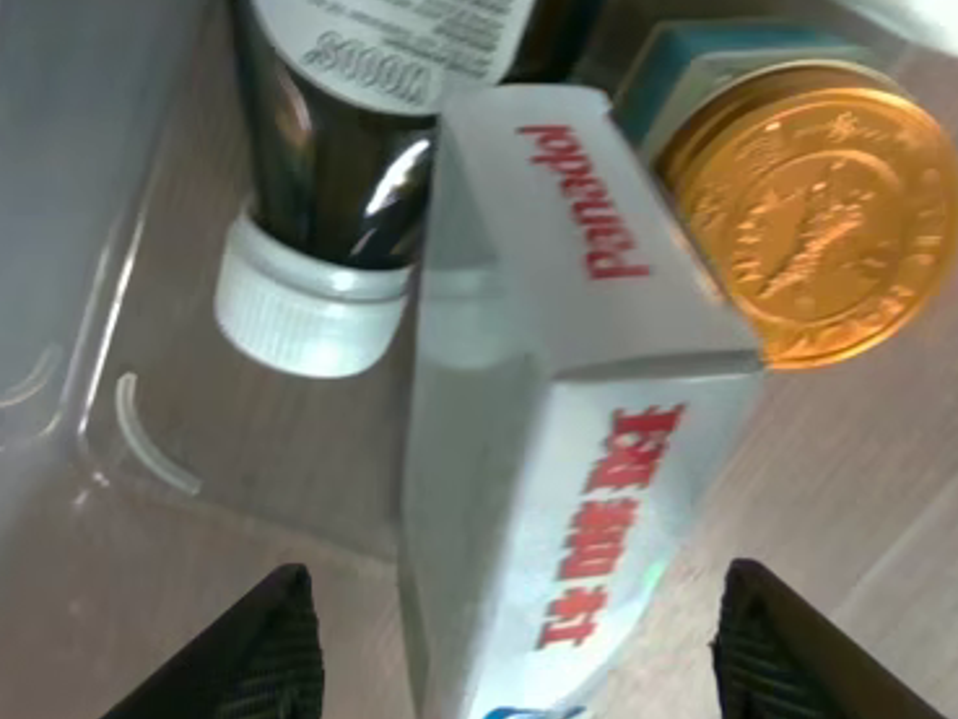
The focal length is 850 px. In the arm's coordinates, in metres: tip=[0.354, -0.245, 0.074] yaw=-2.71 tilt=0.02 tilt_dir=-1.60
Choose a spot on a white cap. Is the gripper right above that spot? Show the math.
White cap: pixel (307, 310)
Spot straight below the gripper: (519, 580)
Gap right in the picture: about -0.032 m
Gap up in the picture: about 0.016 m
Picture right, in the arm's axes = (cos(yaw), sin(yaw)) = (cos(-2.71), sin(-2.71)) = (-0.908, -0.418)
Picture up, in the arm's axes = (-sin(yaw), cos(yaw)) = (0.418, -0.908)
Move = gap right * picture right + gap up * picture up = -0.032 * (-0.908, -0.418) + 0.016 * (0.418, -0.908) = (0.036, -0.001) m
Target = tip + move = (0.354, -0.245) + (0.036, -0.001) = (0.390, -0.246) m
Distance to move = sqrt(0.036^2 + (-0.001)^2) = 0.036 m
Lined up (within 0.02 m)? 0.036 >= 0.02, so no
